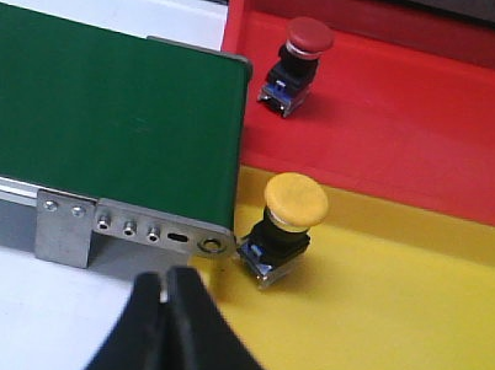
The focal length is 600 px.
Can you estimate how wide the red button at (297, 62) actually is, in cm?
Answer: about 3.4cm
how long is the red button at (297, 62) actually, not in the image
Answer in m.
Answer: about 0.080m
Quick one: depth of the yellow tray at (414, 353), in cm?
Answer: about 38.0cm
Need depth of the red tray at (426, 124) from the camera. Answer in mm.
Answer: about 528mm
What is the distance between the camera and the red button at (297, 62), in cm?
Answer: about 46.8cm
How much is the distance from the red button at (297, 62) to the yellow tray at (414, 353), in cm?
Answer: about 22.0cm
